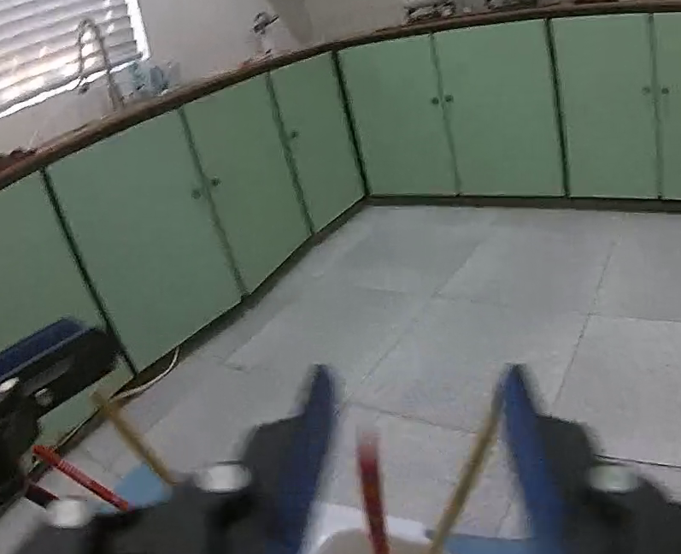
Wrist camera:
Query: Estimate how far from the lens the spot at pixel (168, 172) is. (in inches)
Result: 61.4 inches
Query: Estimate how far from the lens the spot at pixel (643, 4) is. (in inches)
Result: 52.8 inches
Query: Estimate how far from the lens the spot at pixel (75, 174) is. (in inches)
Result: 52.3 inches
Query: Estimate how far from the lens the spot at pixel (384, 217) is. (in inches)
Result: 90.5 inches
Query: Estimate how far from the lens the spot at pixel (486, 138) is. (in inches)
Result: 77.3 inches
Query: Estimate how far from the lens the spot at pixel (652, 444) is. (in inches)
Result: 35.4 inches
